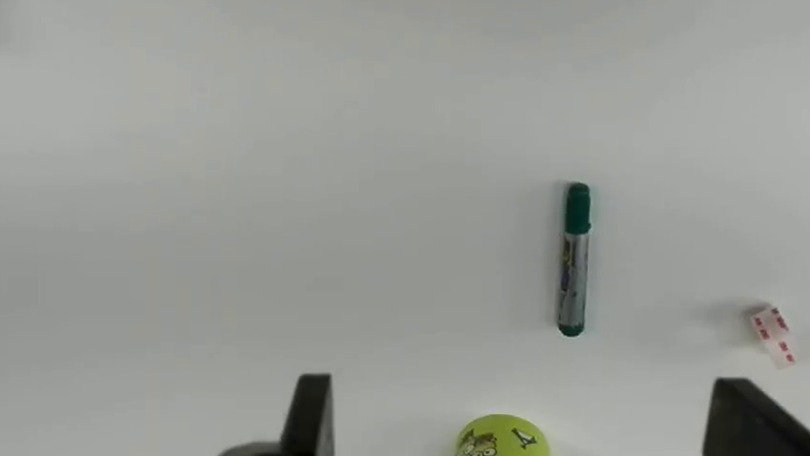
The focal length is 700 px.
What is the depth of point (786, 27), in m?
0.429
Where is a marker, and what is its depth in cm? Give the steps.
Position in the image: (577, 225)
Opposite edges: (570, 336), (580, 183)
Size in pixels = √((580 − 570)² + (336 − 183)²) = 153 px
Real size ≈ 11.9 cm
Distance from the camera = focal length × real size ÷ size in pixels = 700 × 11.9 ÷ 153 = 54.4 cm
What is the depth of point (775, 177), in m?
0.474
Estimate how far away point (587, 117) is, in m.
0.476
